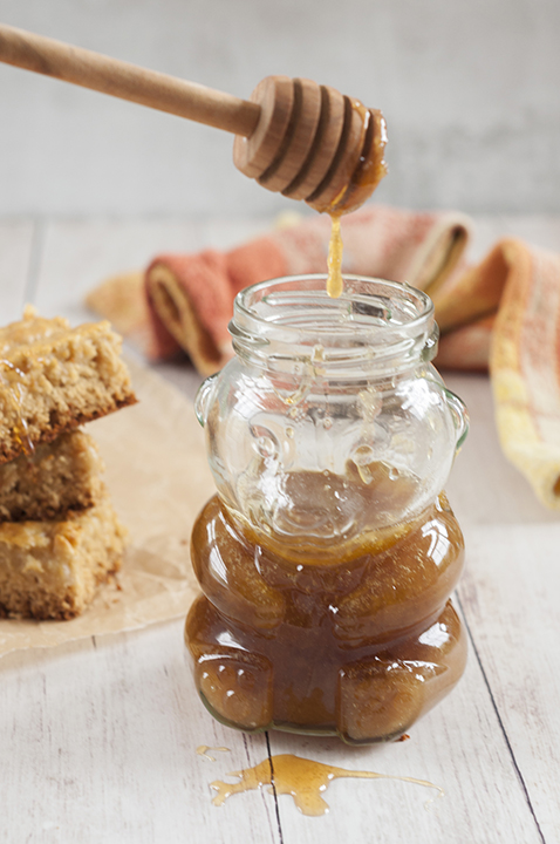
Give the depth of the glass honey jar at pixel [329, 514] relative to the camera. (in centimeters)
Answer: 36.1 centimeters.
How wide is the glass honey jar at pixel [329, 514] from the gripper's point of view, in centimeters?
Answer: 6.8 centimeters.
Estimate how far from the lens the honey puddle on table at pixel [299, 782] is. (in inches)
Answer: 14.0 inches.
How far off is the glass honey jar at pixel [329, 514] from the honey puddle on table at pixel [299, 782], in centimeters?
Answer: 7.0 centimeters.
